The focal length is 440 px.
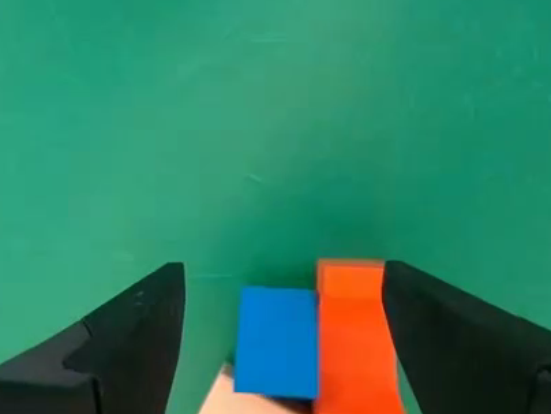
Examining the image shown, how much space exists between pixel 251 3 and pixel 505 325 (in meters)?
0.153

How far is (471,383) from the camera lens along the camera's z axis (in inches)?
2.89

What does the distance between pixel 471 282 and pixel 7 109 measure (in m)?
0.199

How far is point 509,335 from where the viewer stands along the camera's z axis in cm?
6.8

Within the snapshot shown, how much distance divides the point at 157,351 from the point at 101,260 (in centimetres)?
11.0

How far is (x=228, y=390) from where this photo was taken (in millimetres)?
164

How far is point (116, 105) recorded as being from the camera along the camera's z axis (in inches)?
6.92

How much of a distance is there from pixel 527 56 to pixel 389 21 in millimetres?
55

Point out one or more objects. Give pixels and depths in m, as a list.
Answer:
- red block (360, 351): 0.162 m
- blue block (276, 342): 0.157 m

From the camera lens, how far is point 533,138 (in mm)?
177

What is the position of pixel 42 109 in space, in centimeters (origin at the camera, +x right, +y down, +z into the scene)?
(-9.6, -4.0, 17.6)

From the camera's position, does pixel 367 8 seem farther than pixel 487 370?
Yes

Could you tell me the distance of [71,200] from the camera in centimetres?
17.5

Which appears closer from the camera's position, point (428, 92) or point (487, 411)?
point (487, 411)

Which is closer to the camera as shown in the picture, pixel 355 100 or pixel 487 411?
pixel 487 411

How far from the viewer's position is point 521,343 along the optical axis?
6.6 cm

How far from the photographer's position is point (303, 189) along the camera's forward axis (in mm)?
176

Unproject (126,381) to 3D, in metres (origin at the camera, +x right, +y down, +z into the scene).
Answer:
(-0.022, 0.025, 0.063)
